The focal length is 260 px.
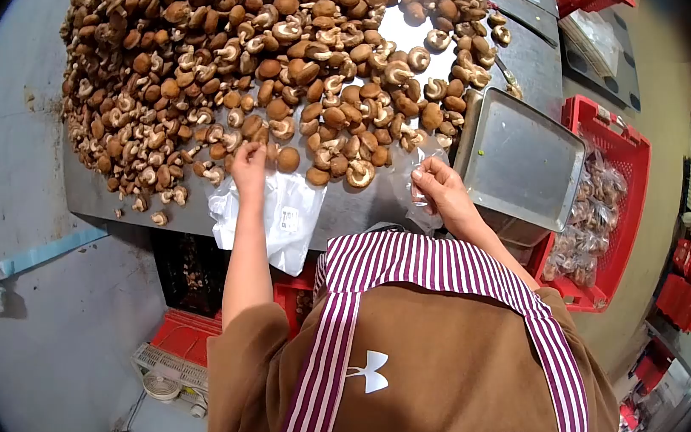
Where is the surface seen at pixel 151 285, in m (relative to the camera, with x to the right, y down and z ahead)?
(-1.216, 0.425, 1.256)

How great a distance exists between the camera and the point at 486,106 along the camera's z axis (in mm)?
417

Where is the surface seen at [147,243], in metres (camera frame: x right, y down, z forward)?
(-1.256, 0.165, 1.299)

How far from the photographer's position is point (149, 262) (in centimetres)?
123.3

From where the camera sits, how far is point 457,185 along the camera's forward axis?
36.9 centimetres

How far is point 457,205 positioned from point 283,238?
1.327ft

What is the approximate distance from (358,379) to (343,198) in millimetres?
453

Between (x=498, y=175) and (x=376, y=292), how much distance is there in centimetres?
38.0

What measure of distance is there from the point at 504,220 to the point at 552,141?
0.222 metres

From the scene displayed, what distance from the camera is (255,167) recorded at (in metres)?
0.454

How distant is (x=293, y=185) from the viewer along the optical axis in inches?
22.78

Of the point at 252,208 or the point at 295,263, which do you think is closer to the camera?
the point at 252,208

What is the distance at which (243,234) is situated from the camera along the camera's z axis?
0.424 meters

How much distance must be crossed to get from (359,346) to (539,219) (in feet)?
1.719

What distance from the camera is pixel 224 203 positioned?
580 millimetres

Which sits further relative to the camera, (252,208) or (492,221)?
(492,221)

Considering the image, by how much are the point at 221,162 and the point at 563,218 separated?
853 millimetres

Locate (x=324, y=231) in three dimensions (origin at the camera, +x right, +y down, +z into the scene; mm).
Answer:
(-50, 36, 609)

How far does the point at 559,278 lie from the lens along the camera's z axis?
65.6cm

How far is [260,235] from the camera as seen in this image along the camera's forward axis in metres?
0.451
